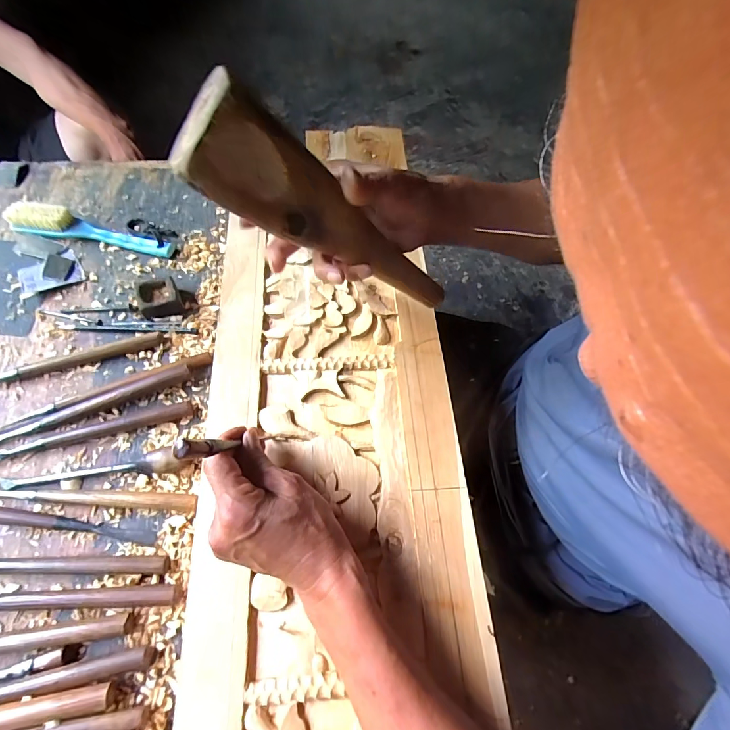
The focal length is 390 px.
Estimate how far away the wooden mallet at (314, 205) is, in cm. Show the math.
Opposite edges: (206, 79), (435, 307)
Actual span ≈ 26.6 cm
Span in the image = √((435 - 206)² + (307 - 79)²) = 323 px
Depth = focal length · actual span / span in the image = 390 · 26.6 / 323 = 32.1 cm
